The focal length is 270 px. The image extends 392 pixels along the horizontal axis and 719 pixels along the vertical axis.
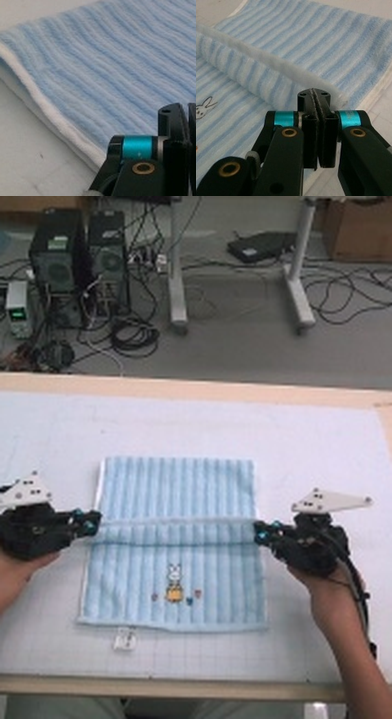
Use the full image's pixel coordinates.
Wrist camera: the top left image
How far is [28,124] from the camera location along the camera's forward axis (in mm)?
168

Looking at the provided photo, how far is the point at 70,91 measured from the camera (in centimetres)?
18.9

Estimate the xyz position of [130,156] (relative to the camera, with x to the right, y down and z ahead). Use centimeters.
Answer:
(1.0, 1.8, 8.1)

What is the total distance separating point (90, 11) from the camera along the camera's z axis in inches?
9.68

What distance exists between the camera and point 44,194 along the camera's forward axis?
0.136 m

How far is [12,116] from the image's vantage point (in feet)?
0.564

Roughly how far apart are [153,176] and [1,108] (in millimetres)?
134

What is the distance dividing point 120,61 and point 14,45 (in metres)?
0.075

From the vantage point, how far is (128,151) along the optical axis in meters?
0.081

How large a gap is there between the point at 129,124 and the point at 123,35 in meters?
0.103

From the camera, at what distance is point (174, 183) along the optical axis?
0.074 metres

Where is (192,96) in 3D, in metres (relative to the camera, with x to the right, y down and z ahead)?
(0.069, -0.002, 0.186)

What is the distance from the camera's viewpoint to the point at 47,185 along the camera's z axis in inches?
5.50

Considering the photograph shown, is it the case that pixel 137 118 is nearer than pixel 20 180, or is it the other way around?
pixel 20 180

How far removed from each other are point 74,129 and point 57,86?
0.044 metres

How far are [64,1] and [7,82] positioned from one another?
0.124m

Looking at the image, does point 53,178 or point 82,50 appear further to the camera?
point 82,50

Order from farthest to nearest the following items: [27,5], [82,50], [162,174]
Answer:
[27,5] > [82,50] > [162,174]

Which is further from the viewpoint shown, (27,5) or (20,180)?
(27,5)

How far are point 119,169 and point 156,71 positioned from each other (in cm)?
14.1

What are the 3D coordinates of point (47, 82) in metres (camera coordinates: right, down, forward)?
(-0.033, -0.010, 0.193)

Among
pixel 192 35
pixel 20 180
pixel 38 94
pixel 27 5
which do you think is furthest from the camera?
pixel 27 5

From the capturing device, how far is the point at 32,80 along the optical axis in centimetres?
17.9
